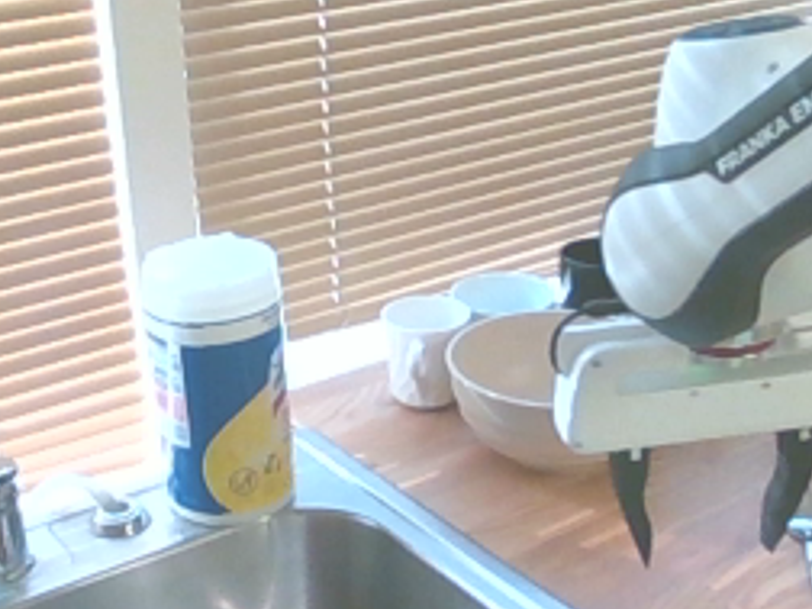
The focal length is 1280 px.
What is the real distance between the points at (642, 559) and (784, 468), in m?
0.11
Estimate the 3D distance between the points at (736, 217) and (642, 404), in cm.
23.6
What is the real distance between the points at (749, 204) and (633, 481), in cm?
29.6
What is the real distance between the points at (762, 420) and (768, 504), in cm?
8.2
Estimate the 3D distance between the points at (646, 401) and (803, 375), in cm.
9.6
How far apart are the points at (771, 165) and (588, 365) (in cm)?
24.3
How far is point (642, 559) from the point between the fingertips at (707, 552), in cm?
4.8
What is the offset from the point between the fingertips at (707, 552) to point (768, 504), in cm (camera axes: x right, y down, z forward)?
3.7, -3.3, -1.0
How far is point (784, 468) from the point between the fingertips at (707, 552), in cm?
8.0
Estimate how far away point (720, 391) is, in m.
0.78
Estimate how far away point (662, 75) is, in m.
0.70
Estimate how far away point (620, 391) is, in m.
0.78
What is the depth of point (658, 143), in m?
0.71
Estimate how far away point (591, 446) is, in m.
0.79
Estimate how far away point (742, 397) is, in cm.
77.9
